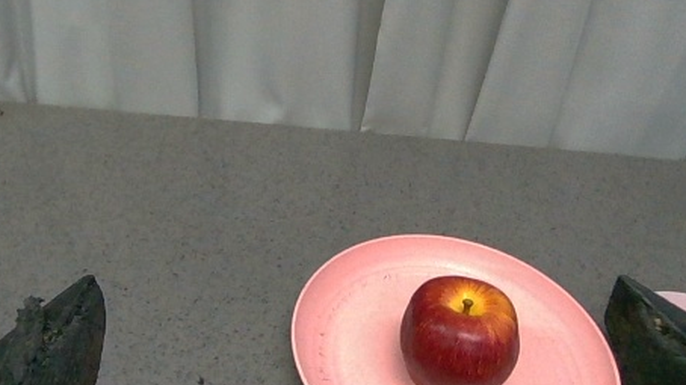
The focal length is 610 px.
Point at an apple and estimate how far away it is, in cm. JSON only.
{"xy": [461, 326], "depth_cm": 37.6}
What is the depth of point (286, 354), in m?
0.45
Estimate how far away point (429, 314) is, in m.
0.39
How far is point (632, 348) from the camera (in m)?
0.09
